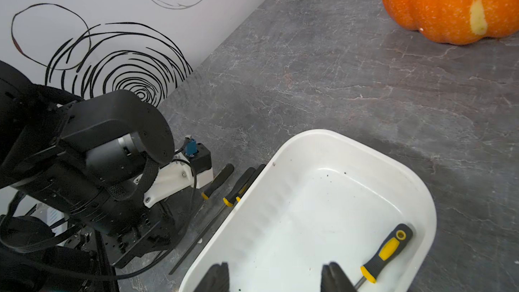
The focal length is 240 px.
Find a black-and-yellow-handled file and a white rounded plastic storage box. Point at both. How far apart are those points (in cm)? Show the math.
Black-and-yellow-handled file: pixel (400, 236), depth ≈ 23.4 cm
White rounded plastic storage box: pixel (331, 194), depth ≈ 29.1 cm
Difference across the image ≈ 5.9 cm
Depth difference = 29.1 - 23.4 = 5.7 cm
Total distance = sqrt(difference across the image^2 + depth difference^2) = sqrt(5.9^2 + 5.7^2) = 8.2 cm
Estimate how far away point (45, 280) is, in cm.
32.9
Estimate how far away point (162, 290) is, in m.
0.324
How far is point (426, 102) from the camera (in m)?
0.305
